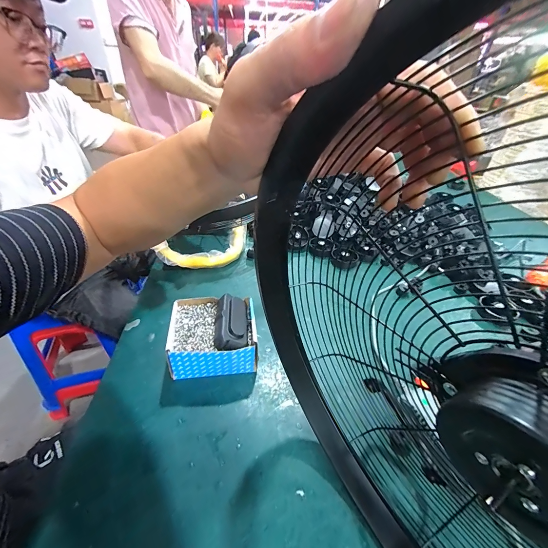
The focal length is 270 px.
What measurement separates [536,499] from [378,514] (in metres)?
0.217

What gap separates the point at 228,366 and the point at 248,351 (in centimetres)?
4.4

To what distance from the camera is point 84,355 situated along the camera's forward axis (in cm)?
124.4

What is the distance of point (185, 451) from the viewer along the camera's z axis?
1.151ft

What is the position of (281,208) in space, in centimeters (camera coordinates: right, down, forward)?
(0.6, -5.4, 22.7)

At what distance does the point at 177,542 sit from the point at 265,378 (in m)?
0.208

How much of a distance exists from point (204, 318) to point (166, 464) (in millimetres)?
202

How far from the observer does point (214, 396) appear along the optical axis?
40.9cm

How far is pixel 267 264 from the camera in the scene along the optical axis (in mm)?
285

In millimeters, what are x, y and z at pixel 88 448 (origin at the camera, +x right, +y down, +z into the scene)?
(-234, 220, 344)

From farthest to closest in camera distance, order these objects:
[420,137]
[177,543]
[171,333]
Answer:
[171,333]
[177,543]
[420,137]

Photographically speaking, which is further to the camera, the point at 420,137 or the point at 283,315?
the point at 283,315

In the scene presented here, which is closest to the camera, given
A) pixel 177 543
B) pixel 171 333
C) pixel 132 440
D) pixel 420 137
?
pixel 420 137

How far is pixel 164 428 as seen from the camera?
0.370 metres

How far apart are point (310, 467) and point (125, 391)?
0.284 meters

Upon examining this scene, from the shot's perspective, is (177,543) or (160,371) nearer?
(177,543)

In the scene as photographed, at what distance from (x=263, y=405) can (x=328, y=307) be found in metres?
0.192

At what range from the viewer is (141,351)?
1.515ft

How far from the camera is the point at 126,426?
368 mm

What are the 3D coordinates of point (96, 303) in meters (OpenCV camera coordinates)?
(-0.476, 0.080, 0.731)

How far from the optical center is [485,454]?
165mm

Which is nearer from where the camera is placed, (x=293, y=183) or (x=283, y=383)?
(x=293, y=183)

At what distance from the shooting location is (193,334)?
43.3 centimetres
